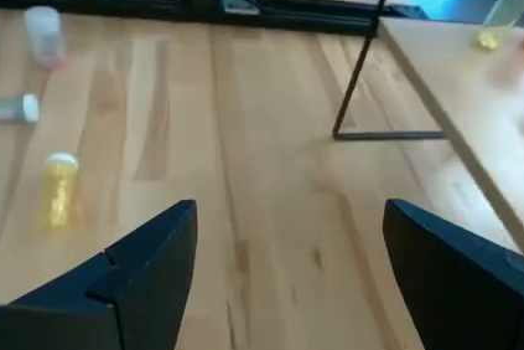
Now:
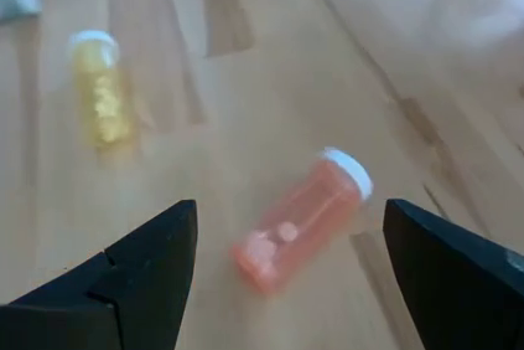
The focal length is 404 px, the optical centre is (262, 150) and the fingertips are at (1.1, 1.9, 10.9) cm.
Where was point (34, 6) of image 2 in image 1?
[35, 117]
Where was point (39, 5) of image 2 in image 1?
[38, 116]
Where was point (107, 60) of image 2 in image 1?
[68, 171]
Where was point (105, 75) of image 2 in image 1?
[65, 179]
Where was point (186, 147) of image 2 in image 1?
[98, 239]
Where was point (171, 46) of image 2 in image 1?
[112, 168]
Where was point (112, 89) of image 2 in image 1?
[65, 191]
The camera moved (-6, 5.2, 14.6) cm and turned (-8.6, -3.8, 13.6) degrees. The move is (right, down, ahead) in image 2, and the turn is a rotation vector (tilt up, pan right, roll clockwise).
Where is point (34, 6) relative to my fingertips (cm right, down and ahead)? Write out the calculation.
Match in image 1: (35, 117)
Lens distortion: small
Without the rotation = (35, 117) rotated by (8.6, 3.8, -13.6) degrees = (58, 108)
Shift in y = 108 - 6 = 102 px
Pixels from centre = 108 - 150 = -42 px
Depth = (focal length × move down - pixels from centre × move ahead) / shift = (404 × 5.2 - (-42) × 14.6) / 102 = (2100.8 - (-613.2)) / 102 = 2714 / 102 = 26.6 cm
Right of the camera ≈ -15.2 cm
Down from the camera ≈ -9.6 cm
Offset = (right, down, depth) - fingertips = (-15.2, -9.6, 26.6) - (1.1, 1.9, 10.9) = (-16.3, -11.5, 15.7) cm
Between the fingers? no
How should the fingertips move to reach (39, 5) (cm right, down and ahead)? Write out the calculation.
Match in image 1: (38, 116)
Lens distortion: small
Without the rotation = (38, 116) rotated by (8.6, 3.8, -13.6) degrees = (60, 107)
Shift in y = 107 - 5 = 102 px
Pixels from centre = 107 - 150 = -43 px
Depth = (focal length × move down - pixels from centre × move ahead) / shift = (404 × 5.2 - (-43) × 14.6) / 102 = (2100.8 - (-627.8)) / 102 = 2728.6 / 102 = 26.8 cm
Right of the camera ≈ -15.0 cm
Down from the camera ≈ -9.7 cm
Offset = (right, down, depth) - fingertips = (-15.0, -9.7, 26.8) - (1.1, 1.9, 10.9) = (-16.1, -11.6, 15.9) cm
Between the fingers? no
